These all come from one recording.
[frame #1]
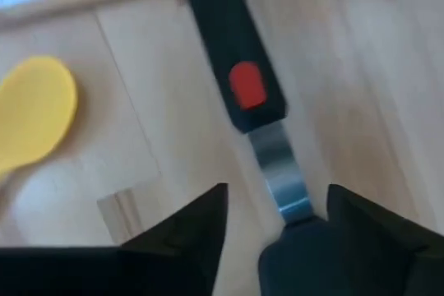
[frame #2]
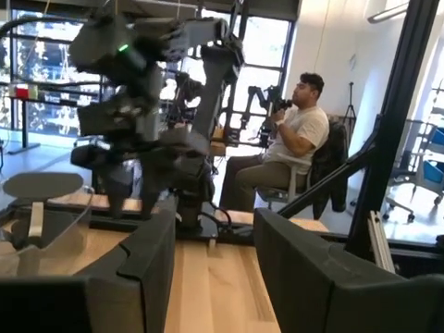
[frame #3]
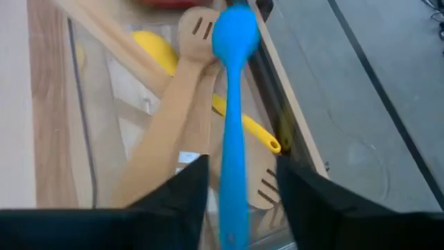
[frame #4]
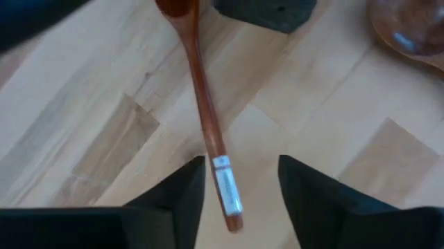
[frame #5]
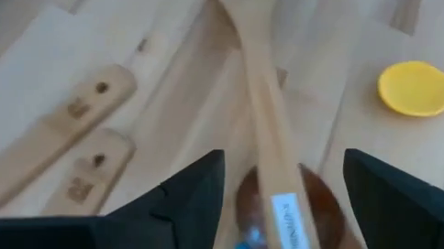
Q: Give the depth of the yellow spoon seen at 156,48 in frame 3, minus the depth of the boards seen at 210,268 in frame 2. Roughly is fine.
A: -28 cm
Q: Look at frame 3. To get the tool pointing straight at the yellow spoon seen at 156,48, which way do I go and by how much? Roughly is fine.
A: Left by 8 cm and up by 5 cm
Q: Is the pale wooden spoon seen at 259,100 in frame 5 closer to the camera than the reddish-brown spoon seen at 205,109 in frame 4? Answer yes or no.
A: No
